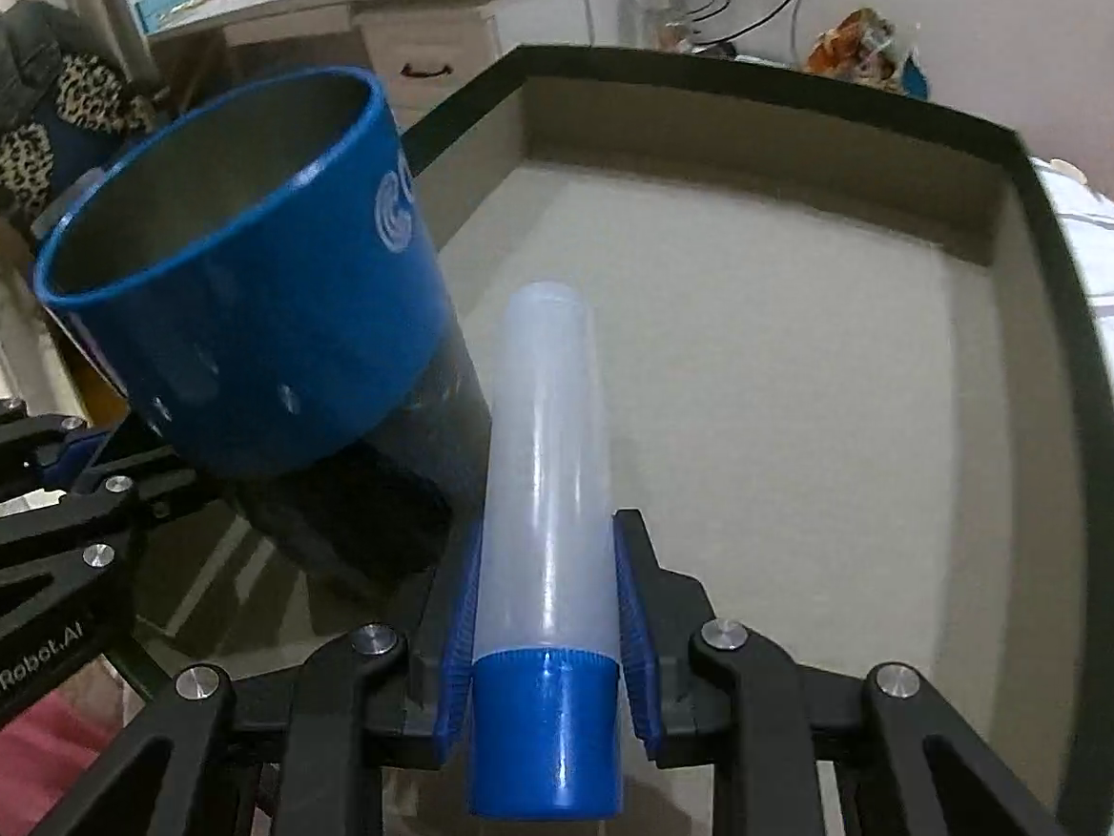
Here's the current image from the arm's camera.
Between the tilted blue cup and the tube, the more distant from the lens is the tube.
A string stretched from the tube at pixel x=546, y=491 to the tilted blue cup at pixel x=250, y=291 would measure 6.8 cm.
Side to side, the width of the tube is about 2.5 cm.
